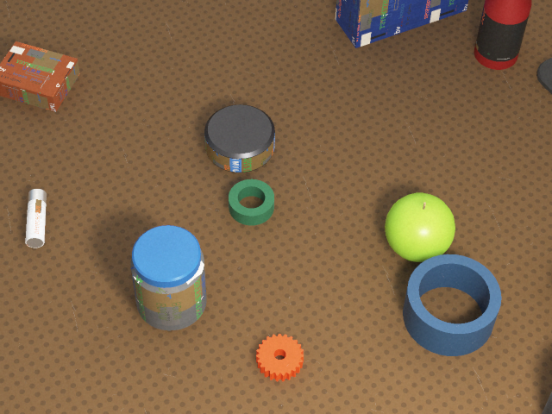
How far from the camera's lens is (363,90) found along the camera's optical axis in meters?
1.454

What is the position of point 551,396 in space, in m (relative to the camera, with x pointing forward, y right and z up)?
(1.137, 0.275, -0.189)

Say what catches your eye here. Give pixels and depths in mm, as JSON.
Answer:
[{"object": "gear", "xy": [283, 365], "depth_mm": 1204}, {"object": "box", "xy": [37, 76], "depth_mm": 1421}]

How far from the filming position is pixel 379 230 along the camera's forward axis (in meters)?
1.325

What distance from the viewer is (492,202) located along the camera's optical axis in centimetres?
135.2

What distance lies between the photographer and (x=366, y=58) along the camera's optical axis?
1.488m

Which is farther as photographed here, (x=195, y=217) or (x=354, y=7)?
(x=354, y=7)

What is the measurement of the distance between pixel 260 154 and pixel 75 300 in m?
0.277

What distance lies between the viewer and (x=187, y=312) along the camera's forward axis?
1216mm

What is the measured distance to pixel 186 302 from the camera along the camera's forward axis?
120.0cm

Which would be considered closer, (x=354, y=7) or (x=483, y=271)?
(x=483, y=271)

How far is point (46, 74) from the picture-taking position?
1423mm

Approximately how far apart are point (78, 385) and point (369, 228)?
37.8 centimetres

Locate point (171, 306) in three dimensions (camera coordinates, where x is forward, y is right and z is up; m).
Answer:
(1.196, -0.110, -0.105)

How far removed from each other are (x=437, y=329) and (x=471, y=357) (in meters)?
0.064

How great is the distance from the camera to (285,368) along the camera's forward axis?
3.941 ft

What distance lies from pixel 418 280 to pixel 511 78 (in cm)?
37.8

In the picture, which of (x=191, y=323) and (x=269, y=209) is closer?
(x=191, y=323)
